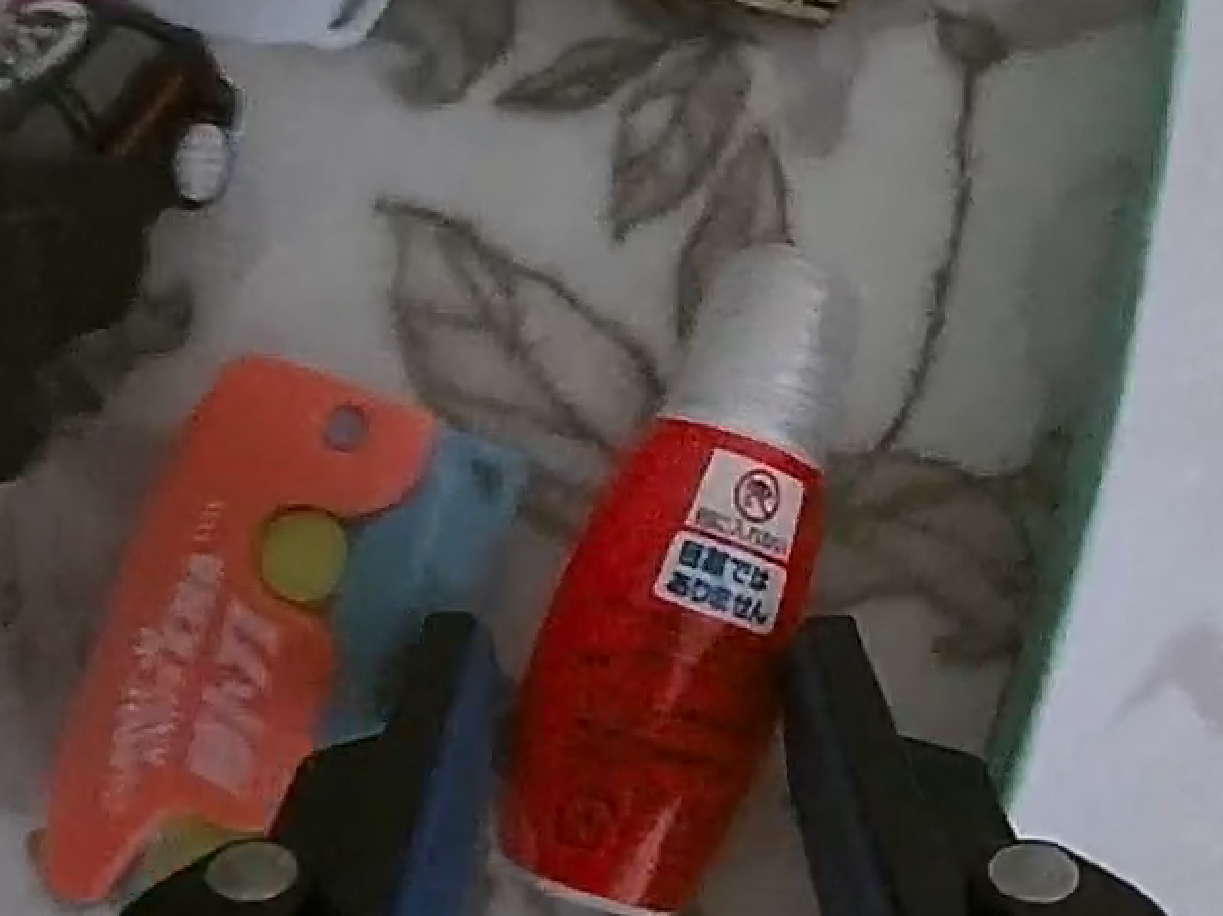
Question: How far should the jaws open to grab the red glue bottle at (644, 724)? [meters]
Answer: 0.024 m

